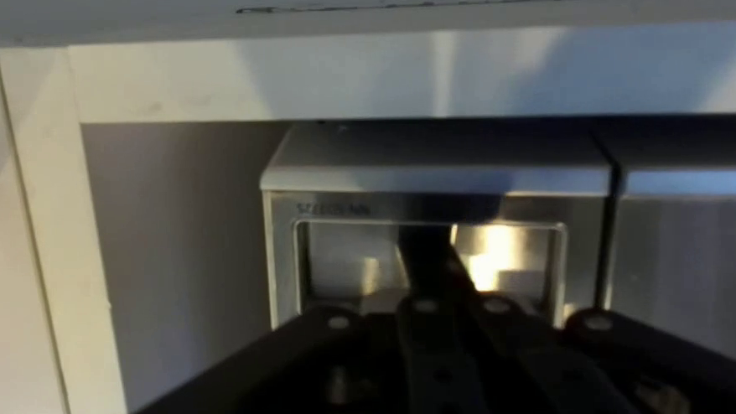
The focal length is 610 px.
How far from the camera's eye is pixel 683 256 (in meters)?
0.152

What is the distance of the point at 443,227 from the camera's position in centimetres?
16.1

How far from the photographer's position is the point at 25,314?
0.167 m

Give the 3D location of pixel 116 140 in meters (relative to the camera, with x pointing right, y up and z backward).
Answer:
(-0.068, 0.018, -0.160)

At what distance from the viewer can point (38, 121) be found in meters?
0.146

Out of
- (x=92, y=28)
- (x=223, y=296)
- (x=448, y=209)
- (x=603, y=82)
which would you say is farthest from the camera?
(x=92, y=28)

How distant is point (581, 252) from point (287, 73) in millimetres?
84

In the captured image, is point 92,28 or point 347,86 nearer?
point 347,86

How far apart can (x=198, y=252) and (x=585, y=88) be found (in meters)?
0.137

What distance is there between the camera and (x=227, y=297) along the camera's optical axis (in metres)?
0.240

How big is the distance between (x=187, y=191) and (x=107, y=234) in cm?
4.4

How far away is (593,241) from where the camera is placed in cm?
15.6

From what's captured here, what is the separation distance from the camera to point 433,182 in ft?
0.509

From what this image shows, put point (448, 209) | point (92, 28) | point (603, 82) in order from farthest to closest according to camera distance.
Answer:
point (92, 28) → point (448, 209) → point (603, 82)

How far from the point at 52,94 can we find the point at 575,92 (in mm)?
121

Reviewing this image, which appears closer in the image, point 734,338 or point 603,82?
point 603,82

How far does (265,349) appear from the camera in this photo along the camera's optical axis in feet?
0.357

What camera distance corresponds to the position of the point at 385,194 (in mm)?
158

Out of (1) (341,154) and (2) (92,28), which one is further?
(2) (92,28)

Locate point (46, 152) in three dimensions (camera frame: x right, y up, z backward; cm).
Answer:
(-8.1, 1.4, -14.9)

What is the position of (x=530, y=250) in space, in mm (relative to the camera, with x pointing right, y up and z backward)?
(41, -11, -161)

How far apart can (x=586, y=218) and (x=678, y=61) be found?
0.133ft

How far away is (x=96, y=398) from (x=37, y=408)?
0.071 feet
